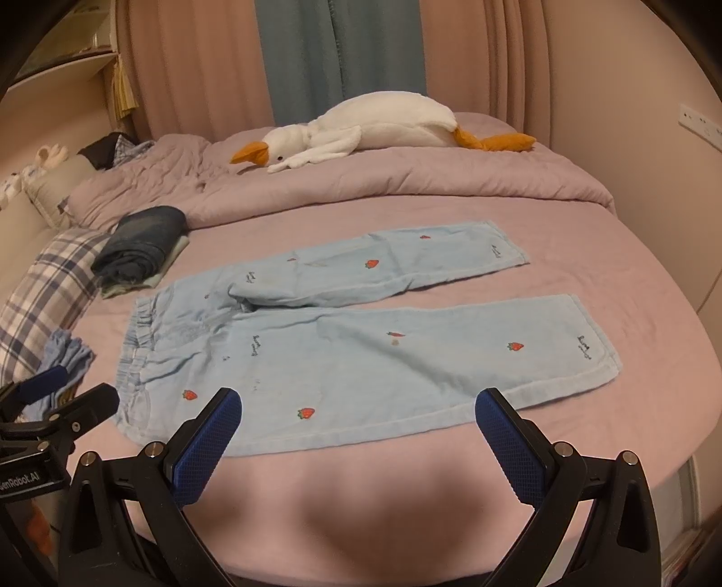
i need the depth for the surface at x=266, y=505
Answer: 19.9 centimeters
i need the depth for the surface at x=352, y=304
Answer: 37.6 centimeters
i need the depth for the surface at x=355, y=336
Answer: 32.5 centimeters
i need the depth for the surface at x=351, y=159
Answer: 62.4 centimeters
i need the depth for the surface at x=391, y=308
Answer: 35.5 centimeters
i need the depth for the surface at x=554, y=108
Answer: 91.7 centimeters
